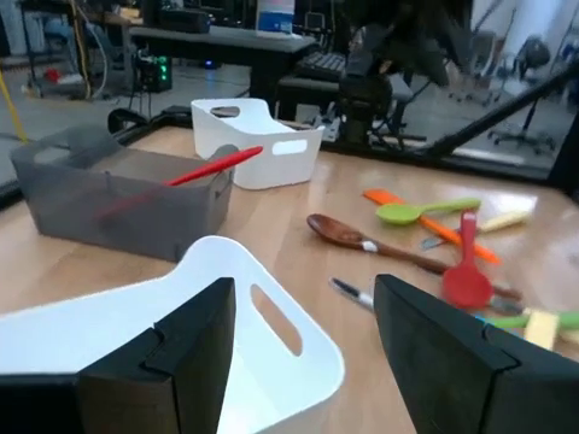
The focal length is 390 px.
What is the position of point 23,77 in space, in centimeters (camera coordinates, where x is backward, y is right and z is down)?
(-413.2, -295.0, -154.5)

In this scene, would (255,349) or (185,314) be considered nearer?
(185,314)

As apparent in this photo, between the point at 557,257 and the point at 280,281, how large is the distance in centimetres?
34.4

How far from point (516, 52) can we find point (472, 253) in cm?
436.7

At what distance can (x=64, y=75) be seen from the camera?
3918mm

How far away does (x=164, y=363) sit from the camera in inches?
2.36

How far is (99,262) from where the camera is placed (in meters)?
0.351

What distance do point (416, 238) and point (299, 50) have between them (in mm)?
816

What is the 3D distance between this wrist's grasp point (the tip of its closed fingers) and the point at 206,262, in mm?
160

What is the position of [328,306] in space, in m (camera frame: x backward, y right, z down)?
(-0.336, 0.033, 0.077)

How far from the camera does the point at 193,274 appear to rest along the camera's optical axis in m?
0.259

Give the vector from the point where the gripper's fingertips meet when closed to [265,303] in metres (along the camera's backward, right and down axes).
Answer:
(-0.217, -0.024, 0.052)

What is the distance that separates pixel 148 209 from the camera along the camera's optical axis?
34.1 centimetres

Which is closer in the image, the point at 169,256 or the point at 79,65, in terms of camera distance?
the point at 169,256

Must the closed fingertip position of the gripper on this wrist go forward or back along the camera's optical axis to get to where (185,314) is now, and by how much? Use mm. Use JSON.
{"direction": "back", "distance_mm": 30}

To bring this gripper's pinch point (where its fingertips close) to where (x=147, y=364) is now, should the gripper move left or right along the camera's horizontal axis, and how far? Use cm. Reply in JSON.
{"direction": "left", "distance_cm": 2.5}

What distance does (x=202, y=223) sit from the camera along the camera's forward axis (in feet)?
1.164

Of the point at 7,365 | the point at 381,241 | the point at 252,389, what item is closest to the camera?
the point at 7,365

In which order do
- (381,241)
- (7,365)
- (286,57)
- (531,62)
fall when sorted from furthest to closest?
1. (531,62)
2. (286,57)
3. (381,241)
4. (7,365)

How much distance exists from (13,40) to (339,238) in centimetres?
504.5

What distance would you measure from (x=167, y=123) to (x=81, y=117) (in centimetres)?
313.2

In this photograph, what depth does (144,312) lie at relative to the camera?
0.246 meters

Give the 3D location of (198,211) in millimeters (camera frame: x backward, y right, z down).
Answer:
(-344, -82, -5)

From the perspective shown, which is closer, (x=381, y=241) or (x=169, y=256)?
(x=169, y=256)

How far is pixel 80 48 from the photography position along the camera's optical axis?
12.518ft

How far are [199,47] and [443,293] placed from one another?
951mm

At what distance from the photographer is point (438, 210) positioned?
0.537m
